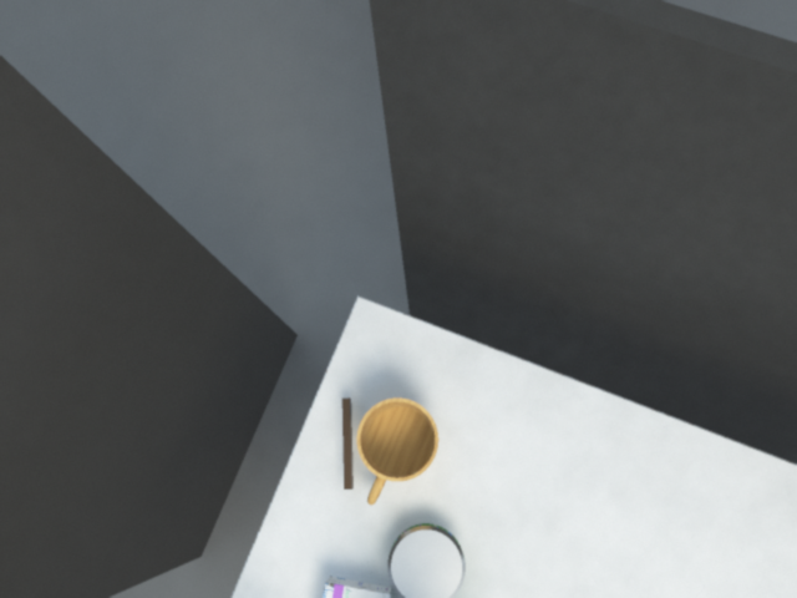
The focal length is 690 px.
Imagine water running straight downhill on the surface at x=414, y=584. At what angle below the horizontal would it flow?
Around 0 deg.
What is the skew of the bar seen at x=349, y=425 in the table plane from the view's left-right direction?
Around 88 deg.
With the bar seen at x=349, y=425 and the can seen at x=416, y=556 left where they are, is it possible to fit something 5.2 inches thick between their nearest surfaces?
No.
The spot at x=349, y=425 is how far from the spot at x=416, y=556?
Around 6.4 inches.
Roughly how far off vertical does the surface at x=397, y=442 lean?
Around 90 deg.
